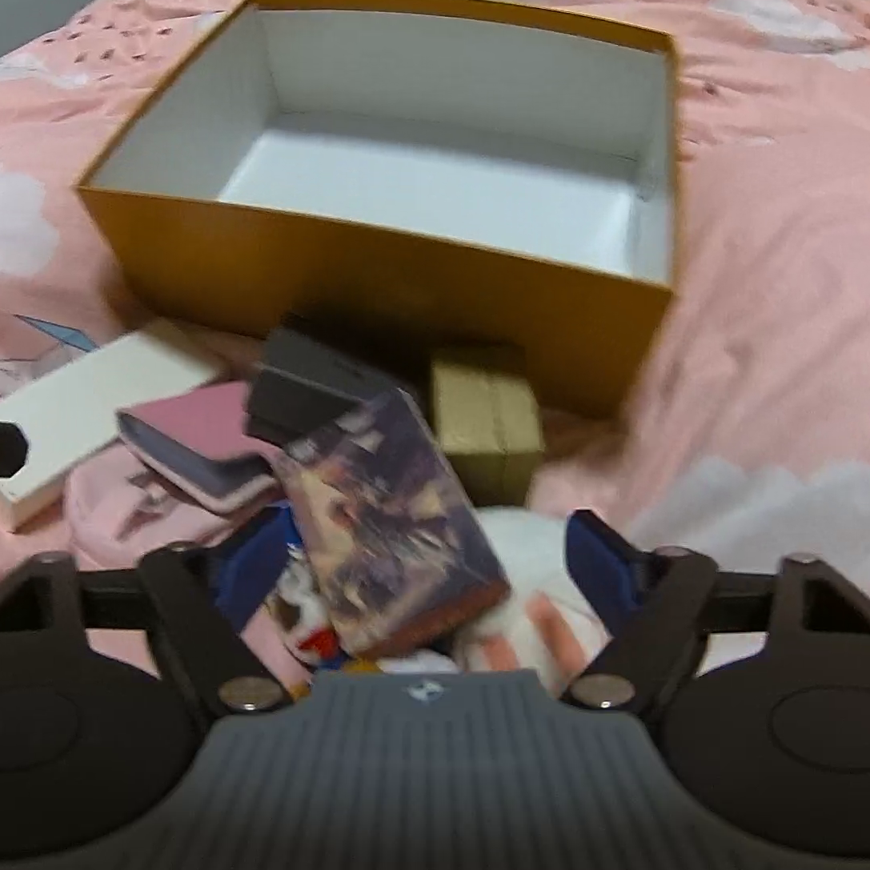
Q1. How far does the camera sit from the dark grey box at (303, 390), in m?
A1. Close to 0.255 metres.

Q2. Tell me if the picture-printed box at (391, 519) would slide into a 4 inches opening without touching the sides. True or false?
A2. true

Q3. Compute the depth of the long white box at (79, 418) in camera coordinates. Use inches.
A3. It's 10.6 inches away.

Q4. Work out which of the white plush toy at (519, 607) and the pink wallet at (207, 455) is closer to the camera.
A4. The nearer one is the white plush toy.

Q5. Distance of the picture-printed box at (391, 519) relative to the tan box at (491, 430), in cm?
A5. They're about 6.1 centimetres apart.

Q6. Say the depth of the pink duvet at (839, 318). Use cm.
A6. Its depth is about 22.9 centimetres.

